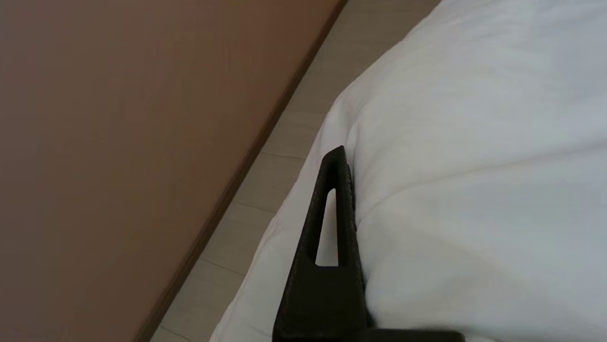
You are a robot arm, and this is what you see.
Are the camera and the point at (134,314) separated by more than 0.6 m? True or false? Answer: True
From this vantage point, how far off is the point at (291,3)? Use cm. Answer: It's about 120.2 cm away.
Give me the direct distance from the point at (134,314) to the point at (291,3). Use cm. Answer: Roughly 103.6 cm in a straight line.
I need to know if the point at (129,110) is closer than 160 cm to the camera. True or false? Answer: True
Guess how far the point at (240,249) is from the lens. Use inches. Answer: It's 39.8 in away.
